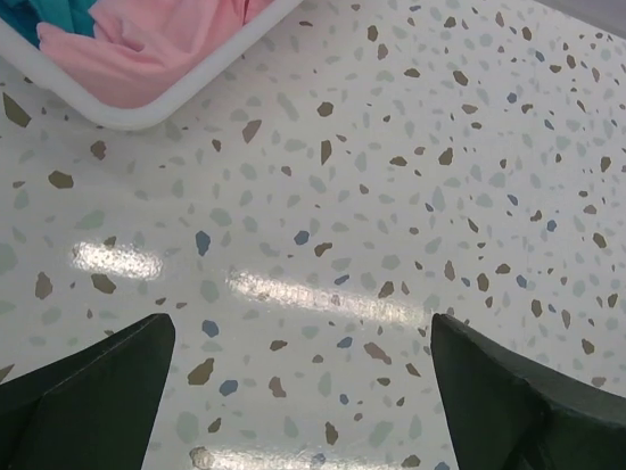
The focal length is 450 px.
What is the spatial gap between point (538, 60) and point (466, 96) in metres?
0.131

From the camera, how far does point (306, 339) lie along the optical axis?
0.391 m

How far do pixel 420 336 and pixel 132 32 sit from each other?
13.88 inches

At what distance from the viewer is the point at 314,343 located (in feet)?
1.289

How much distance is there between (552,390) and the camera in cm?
8.1

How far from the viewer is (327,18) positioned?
0.472m

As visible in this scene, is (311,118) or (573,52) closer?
(311,118)

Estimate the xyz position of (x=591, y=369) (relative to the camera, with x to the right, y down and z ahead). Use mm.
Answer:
(304, 147, 468)

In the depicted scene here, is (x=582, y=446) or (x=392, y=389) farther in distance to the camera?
(x=392, y=389)

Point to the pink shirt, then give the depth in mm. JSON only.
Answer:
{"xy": [170, 30], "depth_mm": 341}

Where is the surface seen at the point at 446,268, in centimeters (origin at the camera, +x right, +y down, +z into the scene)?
(13.6, 3.4, 44.6)

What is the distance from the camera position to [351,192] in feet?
1.426

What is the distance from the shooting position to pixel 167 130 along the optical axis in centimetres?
39.9

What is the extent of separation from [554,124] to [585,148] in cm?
5.1

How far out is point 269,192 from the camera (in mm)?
412

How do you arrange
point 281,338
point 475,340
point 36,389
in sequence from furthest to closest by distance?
point 281,338, point 475,340, point 36,389

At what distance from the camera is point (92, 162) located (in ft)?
1.233

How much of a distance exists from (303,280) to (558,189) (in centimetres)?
32.8
